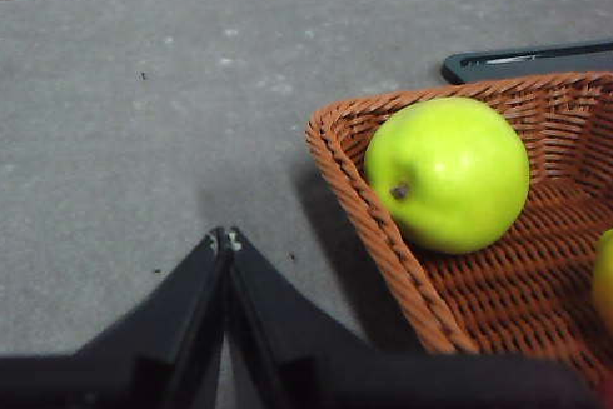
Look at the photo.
Along the gripper's pointing direction, would the green apple lie beyond a 290 mm advance? Answer yes or no.
=> No.
From the wrist camera, does the green apple show up left or right of the gripper?
=> Right, no doubt.
